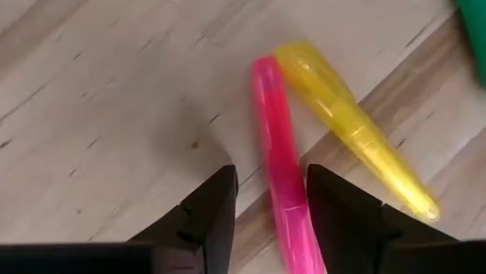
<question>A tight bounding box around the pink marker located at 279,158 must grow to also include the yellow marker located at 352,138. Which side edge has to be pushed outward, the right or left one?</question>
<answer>right</answer>
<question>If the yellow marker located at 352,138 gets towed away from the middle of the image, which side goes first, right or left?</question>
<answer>right</answer>
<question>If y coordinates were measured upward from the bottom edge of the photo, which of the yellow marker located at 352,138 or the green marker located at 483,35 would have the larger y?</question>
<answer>the green marker</answer>
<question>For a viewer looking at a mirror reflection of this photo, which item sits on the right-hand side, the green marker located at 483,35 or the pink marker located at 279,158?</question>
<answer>the pink marker</answer>
